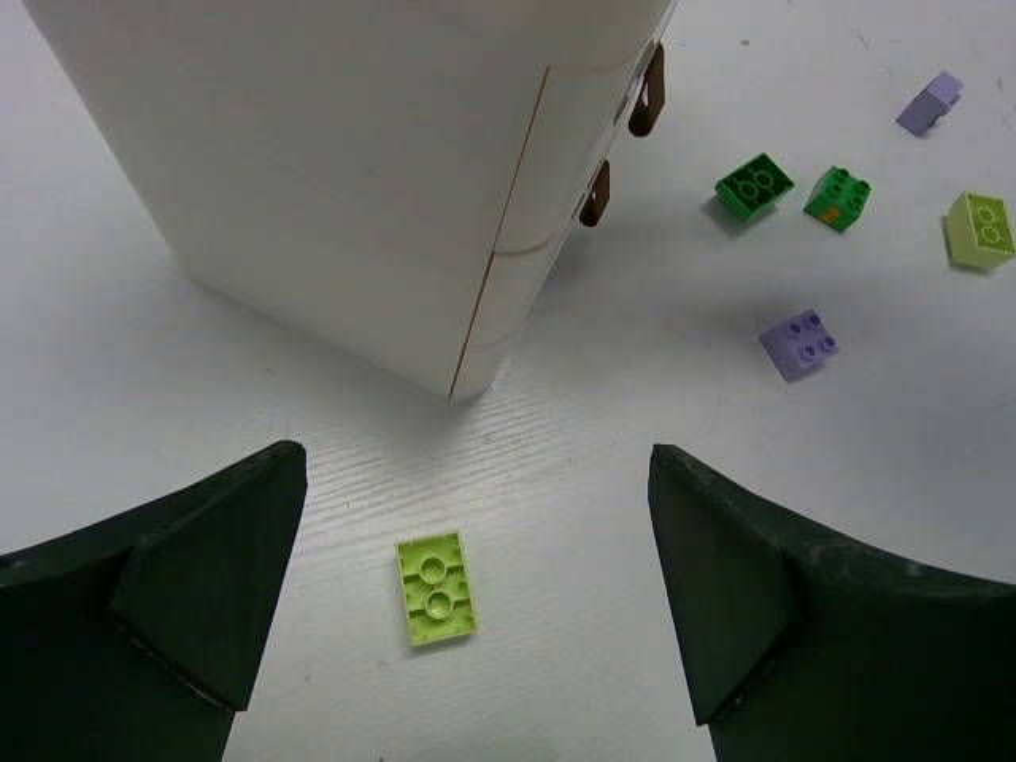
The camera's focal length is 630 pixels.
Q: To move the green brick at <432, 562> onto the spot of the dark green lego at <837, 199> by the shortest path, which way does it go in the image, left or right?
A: Right
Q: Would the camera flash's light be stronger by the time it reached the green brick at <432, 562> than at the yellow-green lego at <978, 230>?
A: Yes
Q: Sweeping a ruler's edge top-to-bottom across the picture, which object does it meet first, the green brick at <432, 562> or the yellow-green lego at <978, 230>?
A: The yellow-green lego
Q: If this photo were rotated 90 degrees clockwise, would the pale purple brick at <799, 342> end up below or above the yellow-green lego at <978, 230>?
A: Above
